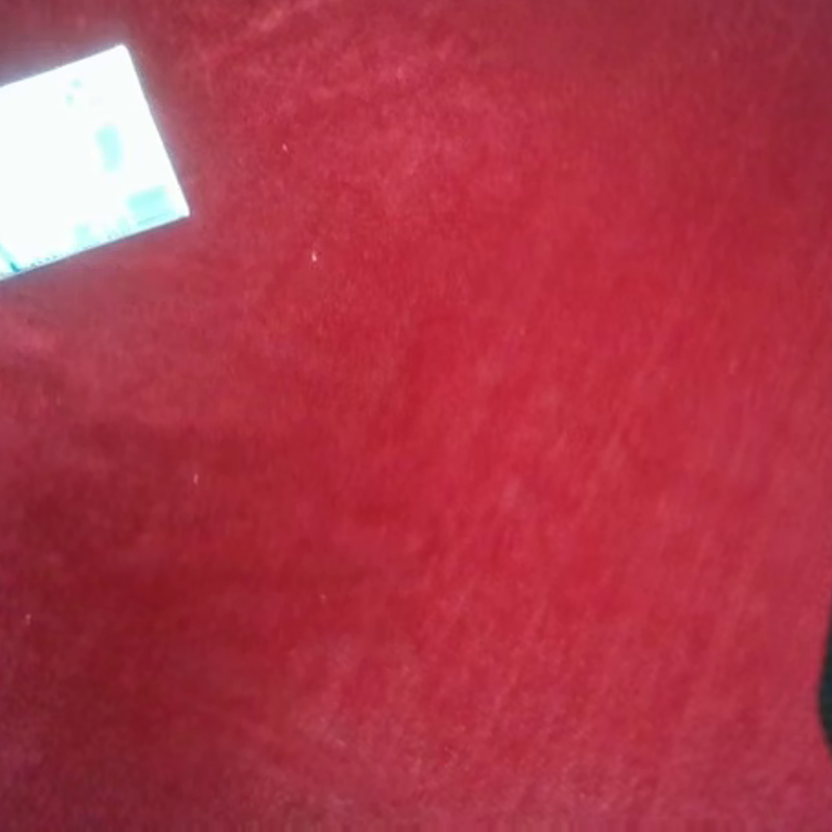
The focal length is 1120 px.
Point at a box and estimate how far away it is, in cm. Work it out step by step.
Position in the image: (28, 169)
Opposite edges: (1, 86), (61, 261)
Size in the image = √((61 - 1)² + (261 - 86)²) = 185 px
True size ≈ 7.4 cm
Depth = focal length · true size / size in the image = 1120 · 7.4 / 185 = 44.8 cm
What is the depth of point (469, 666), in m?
0.40
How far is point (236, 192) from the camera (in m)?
0.50
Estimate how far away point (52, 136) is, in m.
0.46
